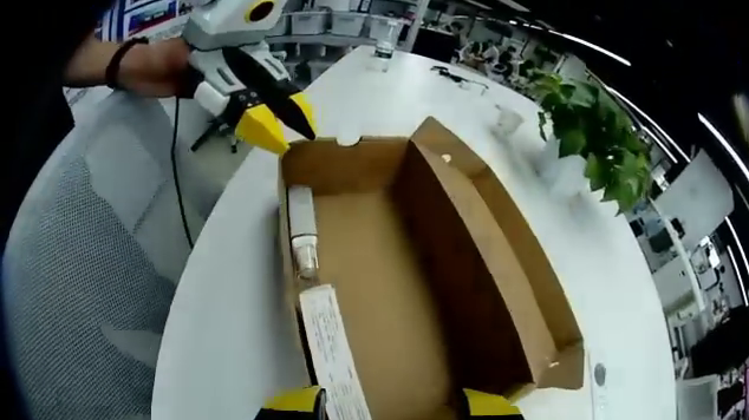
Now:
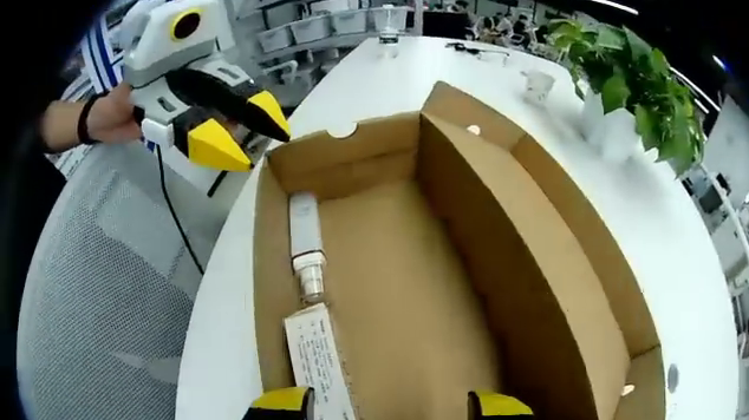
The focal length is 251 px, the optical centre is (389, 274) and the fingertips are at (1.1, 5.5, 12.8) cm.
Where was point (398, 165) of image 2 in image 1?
[382, 176]
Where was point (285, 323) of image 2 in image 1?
[299, 297]
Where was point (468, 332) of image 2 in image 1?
[428, 317]
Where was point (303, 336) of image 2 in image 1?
[315, 309]
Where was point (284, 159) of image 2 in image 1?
[292, 154]
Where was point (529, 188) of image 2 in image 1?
[482, 209]
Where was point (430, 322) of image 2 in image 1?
[399, 306]
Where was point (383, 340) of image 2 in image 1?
[362, 316]
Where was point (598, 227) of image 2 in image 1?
[536, 250]
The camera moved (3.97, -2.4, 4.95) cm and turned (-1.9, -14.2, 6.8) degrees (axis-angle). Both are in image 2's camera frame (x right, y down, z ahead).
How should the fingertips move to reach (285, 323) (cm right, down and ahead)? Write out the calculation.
Same point in image 1: (299, 297)
Lens distortion: small
With the camera's turn undone = (299, 297) rotated by (1.9, 14.2, -6.8) degrees = (367, 294)
Parallax in x = 367 − 285 = 82 px
Pixels from centre = 367 − 389 = -22 px
Depth = (focal length × move right − pixels from centre × move ahead) / parallax = (251 × 3.97 − (-22) × 4.95) / 82 = (996.47 − (-108.9)) / 82 = 1105.37 / 82 = 13.5 cm
Right of the camera ≈ -6.0 cm
Down from the camera ≈ 2.8 cm
Offset = (right, down, depth) − fingertips = (-6.0, 2.8, 13.5) − (1.1, 5.5, 12.8) = (-7.1, -2.7, 0.7) cm
If I closed now, would that point be between the fingertips? no
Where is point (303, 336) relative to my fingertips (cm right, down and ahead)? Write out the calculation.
Same point in image 1: (315, 309)
Lens distortion: small
With the camera's turn undone = (315, 309) rotated by (1.9, 14.2, -6.8) degrees = (383, 304)
Parallax in x = 383 − 303 = 80 px
Pixels from centre = 383 − 389 = -6 px
Depth = (focal length × move right − pixels from centre × move ahead) / parallax = (251 × 3.97 − (-6) × 4.95) / 80 = (996.47 − (-29.7)) / 80 = 1026.17 / 80 = 12.8 cm
Right of the camera ≈ -4.8 cm
Down from the camera ≈ 3.4 cm
Offset = (right, down, depth) − fingertips = (-4.8, 3.4, 12.8) − (1.1, 5.5, 12.8) = (-5.9, -2.1, 0.0) cm
If I closed now, would that point be between the fingertips? no
